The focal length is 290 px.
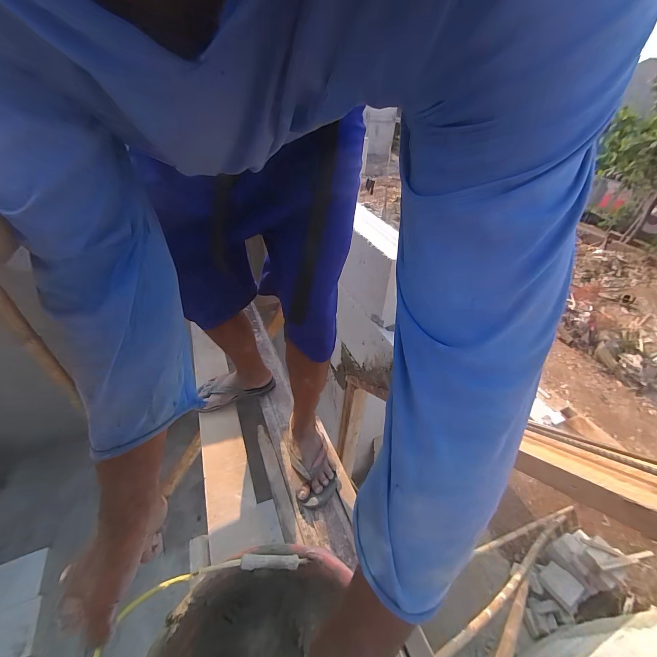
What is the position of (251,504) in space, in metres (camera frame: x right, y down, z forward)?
(-0.169, 0.386, 0.645)

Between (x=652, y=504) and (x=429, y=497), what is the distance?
12.14 inches

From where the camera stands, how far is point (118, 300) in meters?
0.232

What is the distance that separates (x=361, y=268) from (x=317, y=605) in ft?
2.112

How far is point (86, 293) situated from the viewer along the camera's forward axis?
0.732ft

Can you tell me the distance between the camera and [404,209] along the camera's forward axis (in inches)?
7.10

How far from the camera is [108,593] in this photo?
10.08 inches

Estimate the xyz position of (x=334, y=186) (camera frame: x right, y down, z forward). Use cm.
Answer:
(0.9, -21.4, 44.3)

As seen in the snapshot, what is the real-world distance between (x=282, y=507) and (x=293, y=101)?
28.18 inches

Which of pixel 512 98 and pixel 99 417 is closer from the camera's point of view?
pixel 512 98

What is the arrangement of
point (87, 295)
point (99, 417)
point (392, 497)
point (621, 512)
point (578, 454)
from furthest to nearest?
point (578, 454) > point (621, 512) > point (99, 417) > point (87, 295) > point (392, 497)

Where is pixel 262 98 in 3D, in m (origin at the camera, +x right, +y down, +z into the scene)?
(-0.042, -0.146, 0.187)

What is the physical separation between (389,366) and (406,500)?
0.559 metres

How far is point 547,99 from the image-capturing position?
114 millimetres

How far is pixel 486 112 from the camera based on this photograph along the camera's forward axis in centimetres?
12.0

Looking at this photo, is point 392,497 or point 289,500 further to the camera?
point 289,500

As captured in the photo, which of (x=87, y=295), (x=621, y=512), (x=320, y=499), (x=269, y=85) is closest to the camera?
(x=269, y=85)

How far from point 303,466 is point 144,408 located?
0.483m

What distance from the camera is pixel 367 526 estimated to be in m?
0.221

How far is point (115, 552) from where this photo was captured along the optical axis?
26.5 cm

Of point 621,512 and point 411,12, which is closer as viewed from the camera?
point 411,12

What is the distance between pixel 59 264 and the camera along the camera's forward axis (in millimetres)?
215

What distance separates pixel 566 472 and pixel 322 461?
464 millimetres
